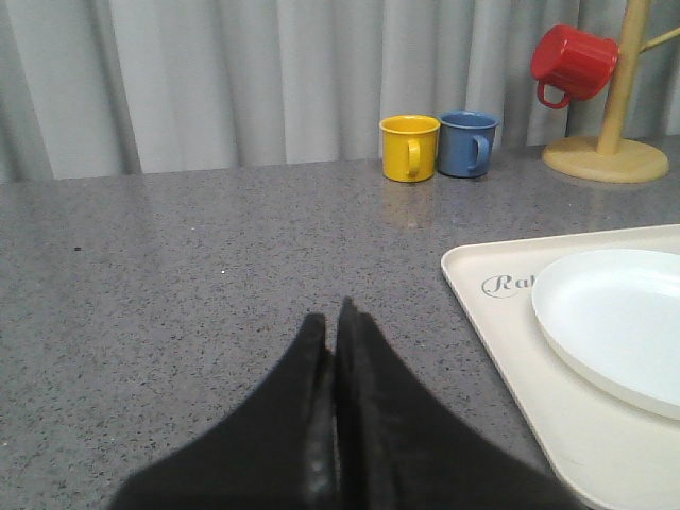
How far does the camera sit from the spot at 374,251? (in centimetres) Answer in a sentence. In this image, the depth of the spot at 374,251 is roughly 51.0 cm.
Could you figure out which of the spot at 124,18 and the spot at 384,291 is farther away? Answer in a sentence. Between the spot at 124,18 and the spot at 384,291, the greater distance from the camera belongs to the spot at 124,18.
how far away is the spot at 486,266 from the camera in this shot
(in centimetres) Tell me briefly. The spot at 486,266 is at a depth of 47.5 cm.
For the spot at 6,198 and the spot at 663,250, whose distance to the camera is larger? Answer in a sentence. For the spot at 6,198 versus the spot at 663,250, the deeper object is the spot at 6,198.
What's the distance from my viewpoint to the spot at 137,312? (in centimetres) Answer in a sentence. The camera sees the spot at 137,312 at a depth of 43.2 cm.
